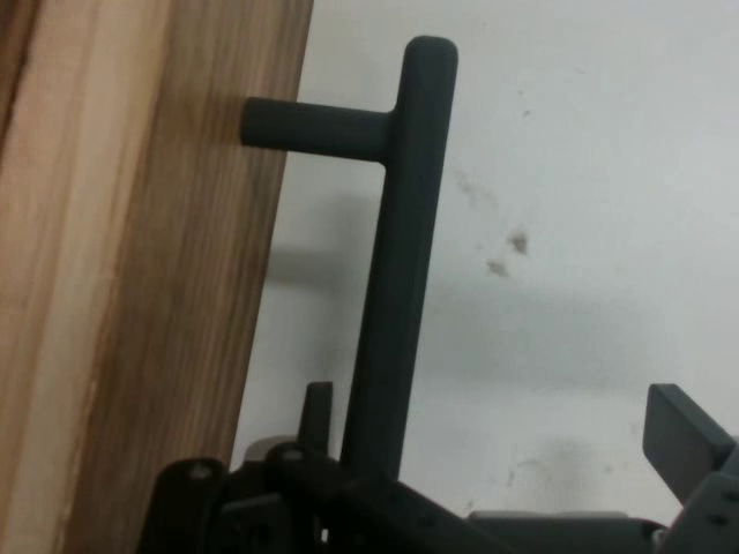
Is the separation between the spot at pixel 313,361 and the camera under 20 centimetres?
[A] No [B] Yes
[A] No
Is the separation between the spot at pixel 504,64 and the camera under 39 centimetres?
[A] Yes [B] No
[A] Yes
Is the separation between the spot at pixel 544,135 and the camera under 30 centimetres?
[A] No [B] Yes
[B] Yes
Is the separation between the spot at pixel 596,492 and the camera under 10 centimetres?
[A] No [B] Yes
[A] No
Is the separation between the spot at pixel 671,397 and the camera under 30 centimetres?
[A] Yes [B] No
[A] Yes
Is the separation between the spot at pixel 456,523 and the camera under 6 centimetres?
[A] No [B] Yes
[A] No
